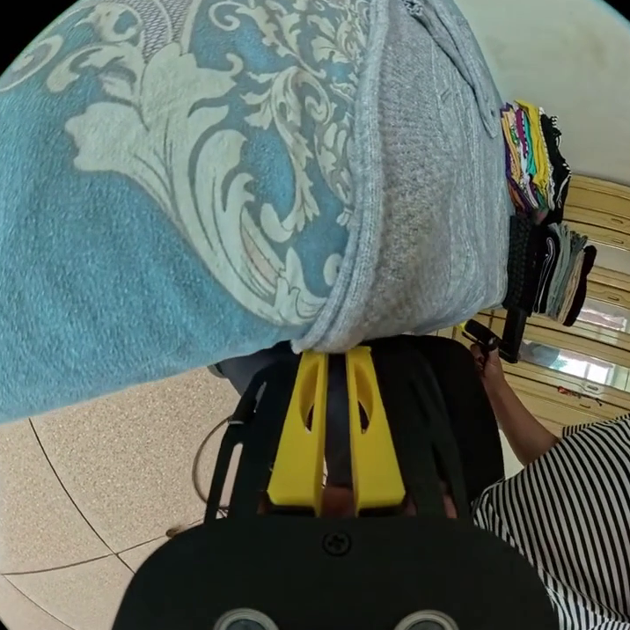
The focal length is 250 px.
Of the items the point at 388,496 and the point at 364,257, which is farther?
the point at 364,257

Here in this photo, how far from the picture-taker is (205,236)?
7.2 cm

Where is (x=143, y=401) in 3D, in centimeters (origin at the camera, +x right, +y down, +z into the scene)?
(-38.3, 17.3, 44.9)

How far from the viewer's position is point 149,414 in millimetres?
458

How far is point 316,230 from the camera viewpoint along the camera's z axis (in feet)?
0.334

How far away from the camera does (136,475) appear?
16.87 inches

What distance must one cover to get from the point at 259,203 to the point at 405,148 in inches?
3.75

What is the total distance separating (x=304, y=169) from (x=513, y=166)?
930 mm

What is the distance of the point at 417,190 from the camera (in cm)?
12.4

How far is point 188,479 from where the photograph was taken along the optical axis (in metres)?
0.536

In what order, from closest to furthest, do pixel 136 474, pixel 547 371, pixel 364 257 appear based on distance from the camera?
pixel 364 257 < pixel 136 474 < pixel 547 371

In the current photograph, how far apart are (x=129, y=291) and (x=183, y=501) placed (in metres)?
0.778

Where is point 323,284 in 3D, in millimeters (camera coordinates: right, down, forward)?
(4, -14, 110)

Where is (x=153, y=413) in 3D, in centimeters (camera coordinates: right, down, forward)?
(-37.3, 20.6, 46.5)

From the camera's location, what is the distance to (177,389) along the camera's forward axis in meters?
0.506

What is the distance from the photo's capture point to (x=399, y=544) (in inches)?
1.44

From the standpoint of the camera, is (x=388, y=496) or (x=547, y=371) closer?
(x=388, y=496)

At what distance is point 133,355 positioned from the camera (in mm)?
67

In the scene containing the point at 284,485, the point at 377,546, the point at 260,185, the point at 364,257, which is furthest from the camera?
the point at 364,257

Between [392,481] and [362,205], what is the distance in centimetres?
10.9

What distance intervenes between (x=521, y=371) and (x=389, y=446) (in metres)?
1.683

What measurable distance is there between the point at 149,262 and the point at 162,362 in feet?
0.115
